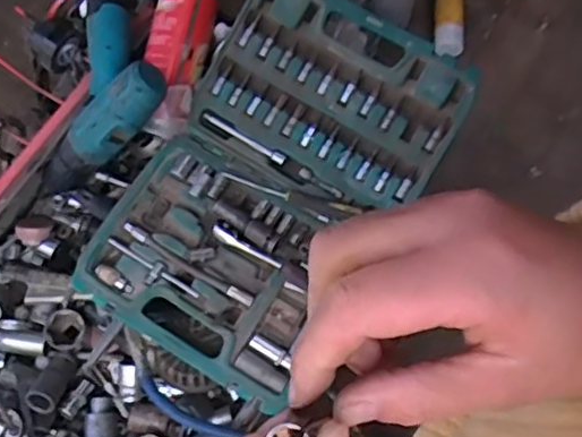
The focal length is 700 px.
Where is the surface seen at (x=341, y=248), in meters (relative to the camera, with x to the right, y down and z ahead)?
(0.016, 0.010, 0.223)

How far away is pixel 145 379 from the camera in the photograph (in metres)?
0.656

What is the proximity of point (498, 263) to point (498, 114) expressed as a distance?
4.315 ft

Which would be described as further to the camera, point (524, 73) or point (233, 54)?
point (524, 73)

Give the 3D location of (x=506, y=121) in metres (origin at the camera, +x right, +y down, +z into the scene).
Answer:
(0.443, -0.198, 1.451)

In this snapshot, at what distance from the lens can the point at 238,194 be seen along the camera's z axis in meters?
0.701

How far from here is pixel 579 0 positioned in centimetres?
161.2

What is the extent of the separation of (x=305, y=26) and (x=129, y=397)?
41.1 cm

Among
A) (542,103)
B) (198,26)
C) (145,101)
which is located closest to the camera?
(145,101)

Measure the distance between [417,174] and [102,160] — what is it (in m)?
0.317

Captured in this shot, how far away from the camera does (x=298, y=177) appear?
2.327ft

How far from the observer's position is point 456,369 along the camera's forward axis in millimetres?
226

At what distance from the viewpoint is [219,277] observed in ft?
2.242

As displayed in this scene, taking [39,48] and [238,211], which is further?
[39,48]

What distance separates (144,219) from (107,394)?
0.608 feet

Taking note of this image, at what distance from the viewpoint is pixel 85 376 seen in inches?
27.43

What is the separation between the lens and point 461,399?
227mm

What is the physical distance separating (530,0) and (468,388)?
153.8 centimetres

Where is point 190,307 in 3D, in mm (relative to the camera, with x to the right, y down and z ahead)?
(-97, 86, 669)

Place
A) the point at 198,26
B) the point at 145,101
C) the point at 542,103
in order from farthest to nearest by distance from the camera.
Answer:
1. the point at 542,103
2. the point at 198,26
3. the point at 145,101

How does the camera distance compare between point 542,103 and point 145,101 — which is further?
point 542,103

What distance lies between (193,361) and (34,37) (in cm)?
42.2

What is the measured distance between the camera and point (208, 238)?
2.275 ft
